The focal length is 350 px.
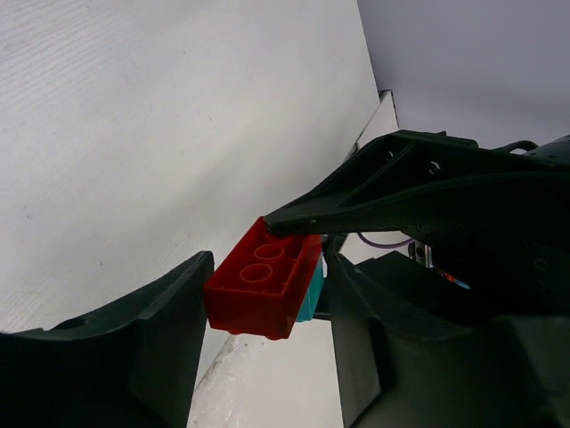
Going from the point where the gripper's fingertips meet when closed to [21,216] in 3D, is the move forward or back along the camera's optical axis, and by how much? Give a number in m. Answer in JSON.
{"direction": "forward", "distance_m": 0.098}

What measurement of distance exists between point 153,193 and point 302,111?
26.6cm

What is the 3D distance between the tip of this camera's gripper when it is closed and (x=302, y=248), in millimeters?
15

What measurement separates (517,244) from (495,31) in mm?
595

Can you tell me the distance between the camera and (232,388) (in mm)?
451

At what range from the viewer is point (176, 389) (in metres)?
0.099

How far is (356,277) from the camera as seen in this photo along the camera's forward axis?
0.110m

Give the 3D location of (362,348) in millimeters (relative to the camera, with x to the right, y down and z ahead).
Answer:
(20, 32, 86)

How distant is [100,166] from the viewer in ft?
0.940

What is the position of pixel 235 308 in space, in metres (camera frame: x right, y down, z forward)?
(-0.016, 0.031, 0.124)

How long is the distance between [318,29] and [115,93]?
0.342m

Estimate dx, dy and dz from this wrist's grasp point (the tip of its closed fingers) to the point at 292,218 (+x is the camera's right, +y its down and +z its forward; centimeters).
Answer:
(1.0, -1.8, 0.6)

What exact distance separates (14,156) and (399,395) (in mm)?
284

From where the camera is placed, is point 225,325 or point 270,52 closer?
point 225,325

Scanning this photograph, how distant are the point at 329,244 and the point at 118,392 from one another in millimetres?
543

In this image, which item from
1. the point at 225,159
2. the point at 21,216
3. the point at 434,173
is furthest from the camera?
the point at 225,159

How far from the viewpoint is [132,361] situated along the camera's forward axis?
70 mm

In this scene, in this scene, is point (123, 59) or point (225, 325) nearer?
point (225, 325)

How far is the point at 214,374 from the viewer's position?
0.422 m

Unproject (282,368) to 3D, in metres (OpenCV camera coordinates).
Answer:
(0.002, 0.232, 0.540)

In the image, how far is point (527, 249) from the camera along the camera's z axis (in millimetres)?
135

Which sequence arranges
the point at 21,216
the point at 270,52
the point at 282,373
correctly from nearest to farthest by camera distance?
the point at 21,216 < the point at 270,52 < the point at 282,373

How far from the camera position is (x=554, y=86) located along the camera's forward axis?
23.00 inches

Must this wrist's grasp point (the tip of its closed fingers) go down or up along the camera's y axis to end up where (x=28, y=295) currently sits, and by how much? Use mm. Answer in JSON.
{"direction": "down", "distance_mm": 40}

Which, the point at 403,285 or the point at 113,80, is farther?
the point at 113,80

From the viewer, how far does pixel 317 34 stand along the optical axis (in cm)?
51.0

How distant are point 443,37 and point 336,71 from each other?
8.67 inches
